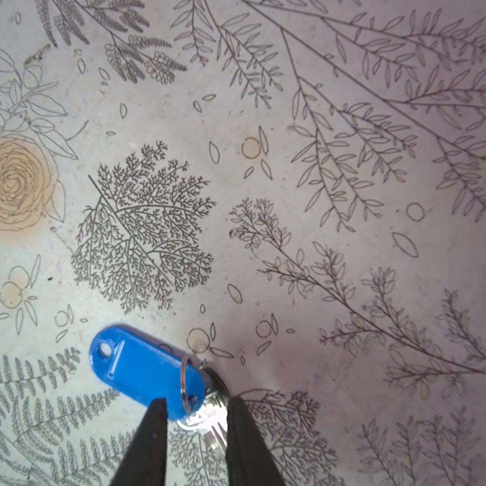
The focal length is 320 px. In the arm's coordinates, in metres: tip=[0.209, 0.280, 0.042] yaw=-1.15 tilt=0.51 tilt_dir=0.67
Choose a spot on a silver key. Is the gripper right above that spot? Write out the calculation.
Silver key: at (210, 418)
Where the gripper would land: (203, 379)
Offset right in the picture ~ 0.003 m
Offset up in the picture ~ -0.016 m
Picture right, in the arm's axes = (cos(yaw), sin(yaw)) = (cos(-1.15), sin(-1.15)) = (0.408, -0.913)
Picture up, in the arm's axes = (-sin(yaw), cos(yaw)) = (0.913, 0.408)
Move = offset right * picture right + offset up * picture up = 0.003 * (0.408, -0.913) + (-0.016) * (0.913, 0.408) = (-0.013, -0.009) m
Target = tip + move = (0.209, 0.280) + (-0.013, -0.009) = (0.196, 0.271) m
Length of the move = sqrt((-0.013)**2 + (-0.009)**2) = 0.016 m
Lined up (within 0.02 m)? 0.016 < 0.02, so yes
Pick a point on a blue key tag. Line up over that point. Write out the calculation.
Blue key tag: at (131, 365)
Where the gripper would land: (203, 379)
Offset right in the picture ~ -0.028 m
Offset up in the picture ~ 0.004 m
Picture right, in the arm's axes = (cos(yaw), sin(yaw)) = (cos(-1.15), sin(-1.15)) = (0.408, -0.913)
Picture up, in the arm's axes = (-sin(yaw), cos(yaw)) = (0.913, 0.408)
Move = offset right * picture right + offset up * picture up = -0.028 * (0.408, -0.913) + 0.004 * (0.913, 0.408) = (-0.008, 0.027) m
Target = tip + move = (0.209, 0.280) + (-0.008, 0.027) = (0.201, 0.307) m
Length of the move = sqrt((-0.008)**2 + 0.027**2) = 0.028 m
Lined up already (within 0.02 m)? 0.028 >= 0.02, so no
